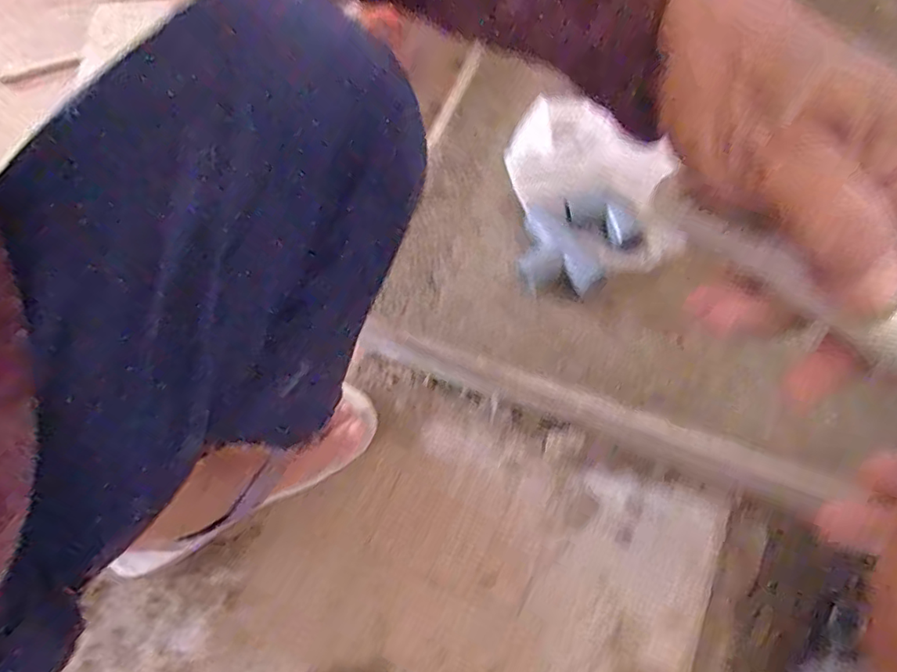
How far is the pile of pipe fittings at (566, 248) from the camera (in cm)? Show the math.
Edges: (523, 228), (644, 228)
True size ≈ 10.5 cm
Size in pixels = 644 - 523 = 121 px
Focal length ≈ 560 px
Distance from the camera = focal length × true size / size in pixels = 560 × 10.5 / 121 = 48.6 cm
